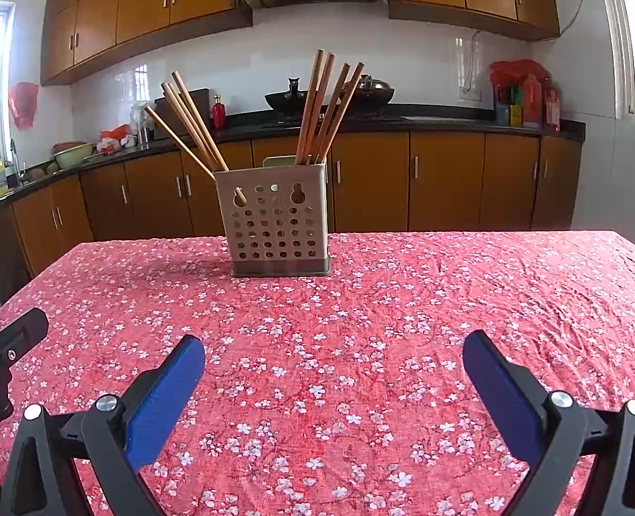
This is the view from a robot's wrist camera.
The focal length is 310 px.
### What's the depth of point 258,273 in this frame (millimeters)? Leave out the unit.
396

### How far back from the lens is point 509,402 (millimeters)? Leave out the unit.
71

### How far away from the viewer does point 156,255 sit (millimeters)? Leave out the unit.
475

